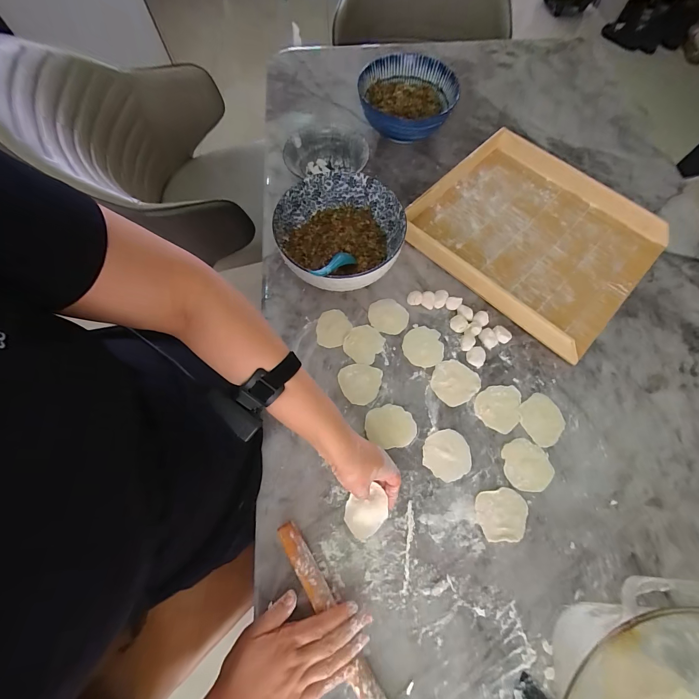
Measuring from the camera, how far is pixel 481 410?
50.5cm

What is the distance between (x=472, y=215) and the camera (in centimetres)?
63.3

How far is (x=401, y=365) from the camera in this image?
53.5 cm

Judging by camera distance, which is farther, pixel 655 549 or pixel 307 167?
pixel 307 167

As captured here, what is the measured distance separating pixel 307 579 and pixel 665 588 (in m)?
0.400

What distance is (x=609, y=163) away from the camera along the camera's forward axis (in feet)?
2.251

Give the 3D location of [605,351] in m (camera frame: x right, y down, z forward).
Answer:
(0.430, 0.003, 0.537)

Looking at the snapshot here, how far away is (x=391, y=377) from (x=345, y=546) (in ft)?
0.827

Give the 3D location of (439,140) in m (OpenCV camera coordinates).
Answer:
(0.198, -0.458, 0.699)

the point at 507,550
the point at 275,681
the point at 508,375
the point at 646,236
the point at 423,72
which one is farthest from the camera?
the point at 423,72

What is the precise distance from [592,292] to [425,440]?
407mm

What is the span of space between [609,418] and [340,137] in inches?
26.64

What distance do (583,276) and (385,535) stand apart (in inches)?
22.04

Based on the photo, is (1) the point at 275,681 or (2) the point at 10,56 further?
(2) the point at 10,56

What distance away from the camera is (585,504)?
458mm

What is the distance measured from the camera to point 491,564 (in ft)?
1.414

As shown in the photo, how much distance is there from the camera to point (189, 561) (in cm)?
35.2

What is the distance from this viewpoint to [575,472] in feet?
1.563

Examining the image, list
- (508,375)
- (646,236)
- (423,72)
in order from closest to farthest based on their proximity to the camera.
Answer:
(508,375), (646,236), (423,72)

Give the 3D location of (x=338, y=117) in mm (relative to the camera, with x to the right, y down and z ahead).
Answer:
(-25, -528, 728)

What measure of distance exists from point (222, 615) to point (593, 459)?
0.622 m

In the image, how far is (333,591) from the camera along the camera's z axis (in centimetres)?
42.1

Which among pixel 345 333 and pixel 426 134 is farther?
pixel 426 134
